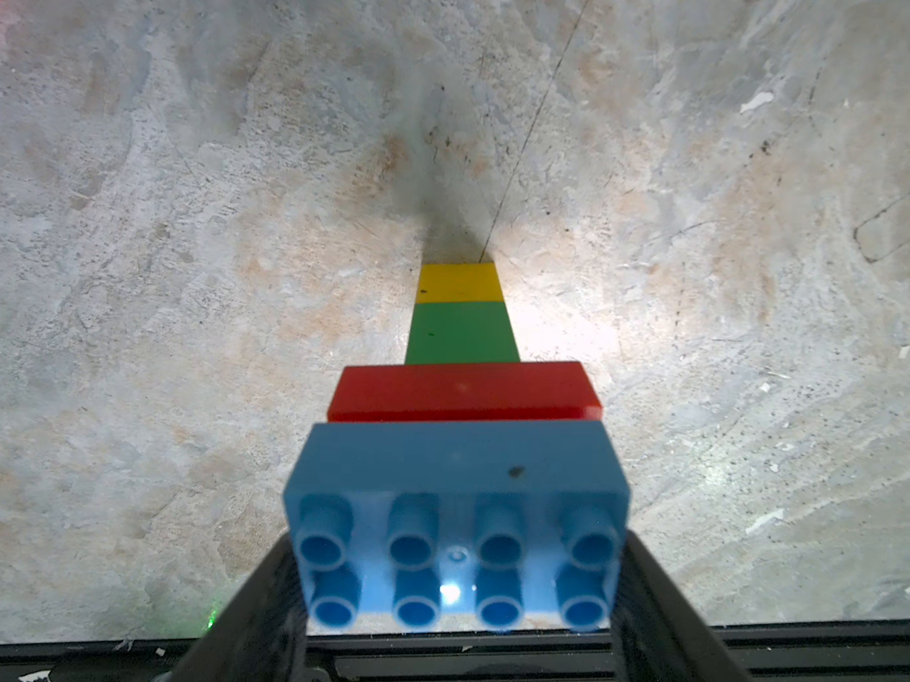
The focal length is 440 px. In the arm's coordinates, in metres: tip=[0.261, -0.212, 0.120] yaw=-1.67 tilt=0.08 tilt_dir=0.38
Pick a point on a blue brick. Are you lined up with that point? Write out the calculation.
Blue brick: pixel (456, 476)
Where the gripper would land: (459, 548)
Gap right in the picture: about 0.000 m
Gap up in the picture: about 0.022 m
Picture right, in the arm's axes = (cos(yaw), sin(yaw)) = (cos(-1.67), sin(-1.67)) = (-0.099, -0.995)
Picture up, in the arm's axes = (-sin(yaw), cos(yaw)) = (0.995, -0.099)
Move = gap right * picture right + gap up * picture up = 0.000 * (-0.099, -0.995) + 0.022 * (0.995, -0.099) = (0.022, -0.002) m
New position = tip + move = (0.261, -0.212) + (0.022, -0.002) = (0.283, -0.214) m
Distance to move = sqrt(0.022^2 + (-0.002)^2) = 0.022 m
Lined up (within 0.02 m)? 0.022 >= 0.02, so no
